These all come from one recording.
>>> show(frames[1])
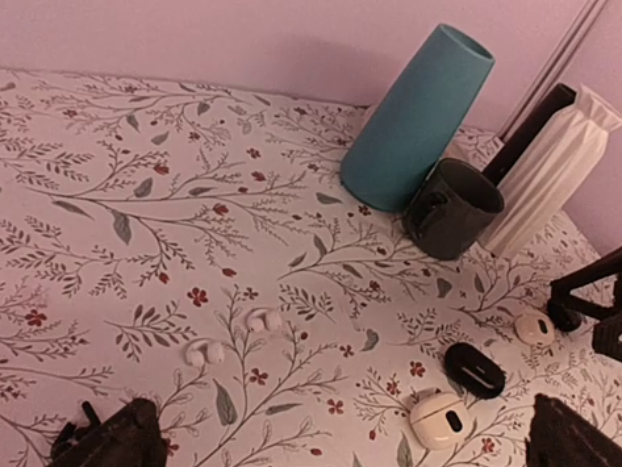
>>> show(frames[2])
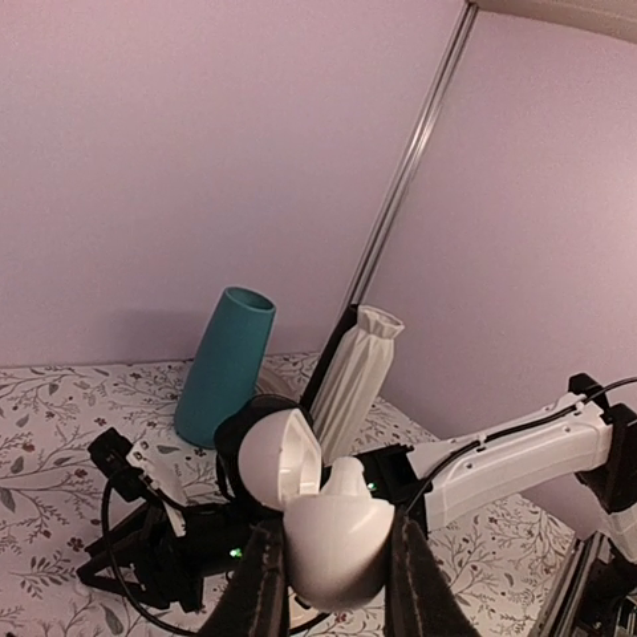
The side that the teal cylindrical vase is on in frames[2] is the left.
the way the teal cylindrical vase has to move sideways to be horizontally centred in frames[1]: left.
